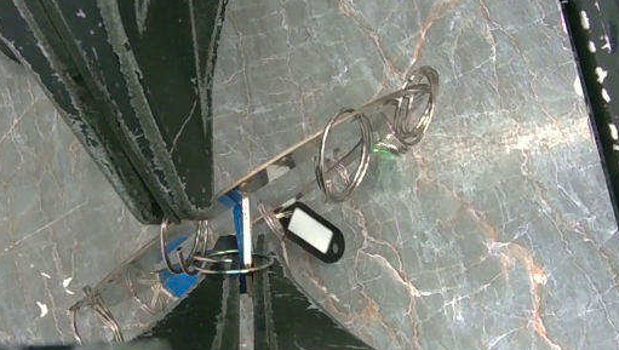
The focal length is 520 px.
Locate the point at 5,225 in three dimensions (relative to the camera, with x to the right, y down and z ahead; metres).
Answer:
(-0.215, 0.036, 0.349)

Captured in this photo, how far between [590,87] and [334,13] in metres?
0.154

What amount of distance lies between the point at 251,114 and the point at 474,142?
13.5 centimetres

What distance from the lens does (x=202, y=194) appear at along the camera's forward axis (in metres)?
0.101

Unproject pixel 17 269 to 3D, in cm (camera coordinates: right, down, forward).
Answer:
(-20.2, 6.5, 34.2)

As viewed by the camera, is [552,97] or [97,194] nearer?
[552,97]

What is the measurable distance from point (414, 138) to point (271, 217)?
0.097 m

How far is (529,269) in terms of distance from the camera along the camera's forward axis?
0.296 metres

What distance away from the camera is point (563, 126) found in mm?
307

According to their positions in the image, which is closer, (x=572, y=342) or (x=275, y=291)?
(x=275, y=291)

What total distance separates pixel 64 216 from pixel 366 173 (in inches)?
8.05

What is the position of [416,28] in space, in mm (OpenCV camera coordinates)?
(64, -90, 331)

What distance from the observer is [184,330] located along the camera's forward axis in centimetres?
8.3

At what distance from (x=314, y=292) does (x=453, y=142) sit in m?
0.119

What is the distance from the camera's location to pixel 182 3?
10.4 cm

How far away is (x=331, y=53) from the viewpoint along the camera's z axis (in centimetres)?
33.6

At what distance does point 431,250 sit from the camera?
0.305 metres

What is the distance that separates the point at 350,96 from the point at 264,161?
6.7cm

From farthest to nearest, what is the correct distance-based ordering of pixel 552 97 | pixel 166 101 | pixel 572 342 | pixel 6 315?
1. pixel 6 315
2. pixel 552 97
3. pixel 572 342
4. pixel 166 101

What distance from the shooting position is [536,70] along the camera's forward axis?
31.5cm

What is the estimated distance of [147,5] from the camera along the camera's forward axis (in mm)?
86

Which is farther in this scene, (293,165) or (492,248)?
(293,165)

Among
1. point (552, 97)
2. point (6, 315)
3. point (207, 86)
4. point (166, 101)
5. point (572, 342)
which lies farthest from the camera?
point (6, 315)
